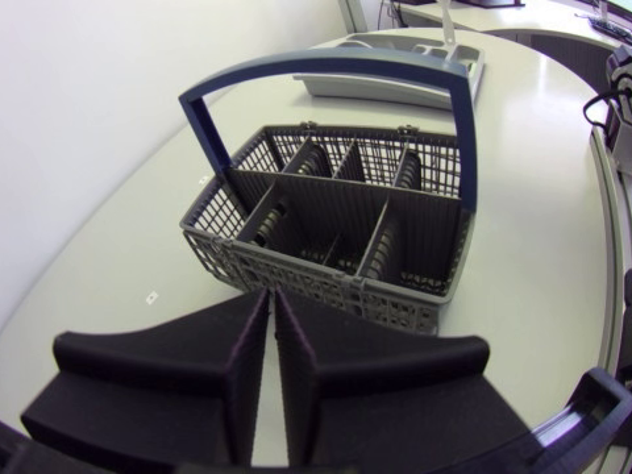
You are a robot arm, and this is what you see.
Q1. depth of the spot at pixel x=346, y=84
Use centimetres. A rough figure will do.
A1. ~50 centimeters.

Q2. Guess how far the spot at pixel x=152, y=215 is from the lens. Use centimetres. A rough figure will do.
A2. ~47 centimeters.

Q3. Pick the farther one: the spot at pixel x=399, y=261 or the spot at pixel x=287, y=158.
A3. The spot at pixel x=287, y=158.

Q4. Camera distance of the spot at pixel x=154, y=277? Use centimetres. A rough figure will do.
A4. ~37 centimeters.

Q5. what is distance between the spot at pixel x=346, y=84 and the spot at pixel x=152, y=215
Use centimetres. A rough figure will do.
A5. ~43 centimeters.

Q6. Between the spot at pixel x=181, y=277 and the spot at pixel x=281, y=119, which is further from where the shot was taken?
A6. The spot at pixel x=281, y=119.

